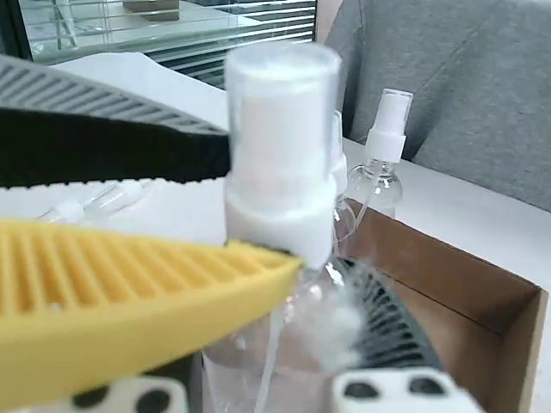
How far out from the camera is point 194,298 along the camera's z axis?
0.081 metres

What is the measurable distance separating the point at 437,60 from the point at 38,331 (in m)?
0.467

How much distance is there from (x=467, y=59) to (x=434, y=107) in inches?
2.51

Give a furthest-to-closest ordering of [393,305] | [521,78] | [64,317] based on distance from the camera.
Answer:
[521,78], [393,305], [64,317]

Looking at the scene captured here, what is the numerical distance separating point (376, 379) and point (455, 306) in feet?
0.936

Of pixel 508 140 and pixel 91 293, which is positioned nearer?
pixel 91 293

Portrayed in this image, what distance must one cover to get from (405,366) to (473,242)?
0.361 meters

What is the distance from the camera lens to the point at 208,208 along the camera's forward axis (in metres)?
0.421

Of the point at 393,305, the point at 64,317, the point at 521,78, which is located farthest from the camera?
the point at 521,78

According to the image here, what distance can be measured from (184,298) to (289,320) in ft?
0.112

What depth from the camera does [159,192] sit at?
42.5cm

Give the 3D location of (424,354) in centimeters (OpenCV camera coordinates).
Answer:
(3.2, 3.3, 8.6)

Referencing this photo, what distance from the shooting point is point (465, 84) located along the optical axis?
0.429 m

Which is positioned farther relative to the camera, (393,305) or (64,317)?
(393,305)

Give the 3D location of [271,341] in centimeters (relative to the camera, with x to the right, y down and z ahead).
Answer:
(-0.3, 3.6, 10.4)

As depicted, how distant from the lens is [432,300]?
0.336m

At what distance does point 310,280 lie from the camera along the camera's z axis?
107 mm

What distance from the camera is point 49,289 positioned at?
7.4cm

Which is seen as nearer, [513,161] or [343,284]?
[343,284]

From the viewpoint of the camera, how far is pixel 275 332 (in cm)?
10.4

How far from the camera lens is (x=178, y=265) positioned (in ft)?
0.289

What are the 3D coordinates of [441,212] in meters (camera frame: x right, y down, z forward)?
(0.179, 0.007, 0.437)

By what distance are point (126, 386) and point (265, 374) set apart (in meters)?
0.043
